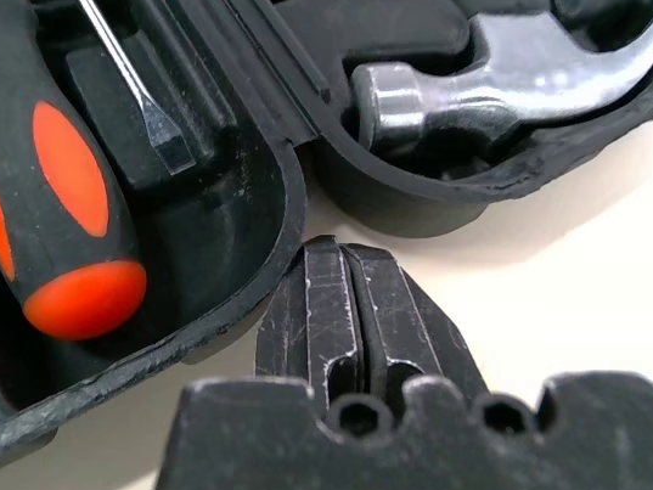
camera depth of the spot at pixel 243,225: 119 mm
true distance the spot at pixel 84,28 to the spot at pixel 512,93: 114 mm
the spot at pixel 335,155 depth value: 108 mm
depth to the spot at pixel 400,140: 116 mm
depth reading for the spot at pixel 84,28: 127 mm
